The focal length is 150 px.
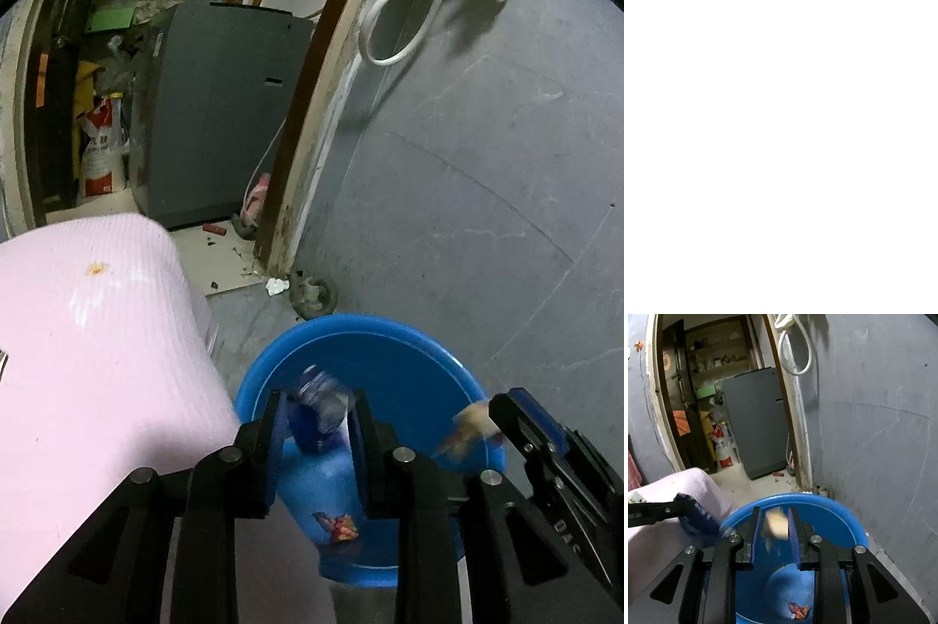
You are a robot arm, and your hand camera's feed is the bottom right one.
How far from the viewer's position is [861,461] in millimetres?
553

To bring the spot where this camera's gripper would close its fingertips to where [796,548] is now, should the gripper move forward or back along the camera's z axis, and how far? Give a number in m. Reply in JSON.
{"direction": "back", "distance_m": 0.053}

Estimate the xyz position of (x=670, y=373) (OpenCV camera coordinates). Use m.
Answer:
(-1.148, -1.033, 0.940)

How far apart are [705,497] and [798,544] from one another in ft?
0.875

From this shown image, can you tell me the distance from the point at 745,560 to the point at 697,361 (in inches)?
86.02

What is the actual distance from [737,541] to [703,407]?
1746 millimetres

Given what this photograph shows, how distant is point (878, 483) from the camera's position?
0.480 metres

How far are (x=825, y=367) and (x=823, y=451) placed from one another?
1.549 ft

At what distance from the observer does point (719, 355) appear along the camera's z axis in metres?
1.368

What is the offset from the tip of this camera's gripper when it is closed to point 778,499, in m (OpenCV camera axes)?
(-0.001, 0.024, 0.177)

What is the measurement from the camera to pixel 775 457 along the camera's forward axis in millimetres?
1204

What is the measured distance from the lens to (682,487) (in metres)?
0.237

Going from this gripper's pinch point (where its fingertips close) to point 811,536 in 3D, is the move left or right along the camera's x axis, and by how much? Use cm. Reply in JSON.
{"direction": "right", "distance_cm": 2.5}

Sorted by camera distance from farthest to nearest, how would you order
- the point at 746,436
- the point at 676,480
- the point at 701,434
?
the point at 701,434, the point at 746,436, the point at 676,480

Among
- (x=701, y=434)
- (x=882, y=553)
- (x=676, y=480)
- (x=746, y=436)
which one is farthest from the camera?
(x=701, y=434)

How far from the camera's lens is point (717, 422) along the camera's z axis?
4.929 feet

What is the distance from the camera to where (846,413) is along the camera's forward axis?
1.793ft

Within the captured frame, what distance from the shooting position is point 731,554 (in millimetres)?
59

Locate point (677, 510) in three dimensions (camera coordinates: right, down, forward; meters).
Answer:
(-0.108, 0.043, 0.118)

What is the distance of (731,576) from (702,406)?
1.770m

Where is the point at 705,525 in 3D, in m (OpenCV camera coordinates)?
(-0.098, 0.072, 0.158)

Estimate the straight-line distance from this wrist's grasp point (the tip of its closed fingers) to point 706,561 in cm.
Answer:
7.8

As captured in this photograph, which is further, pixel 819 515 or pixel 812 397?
pixel 812 397

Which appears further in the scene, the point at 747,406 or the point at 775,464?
the point at 775,464

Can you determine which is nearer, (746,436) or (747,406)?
(747,406)

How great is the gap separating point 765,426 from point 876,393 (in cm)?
83.6

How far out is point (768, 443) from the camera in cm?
113.1
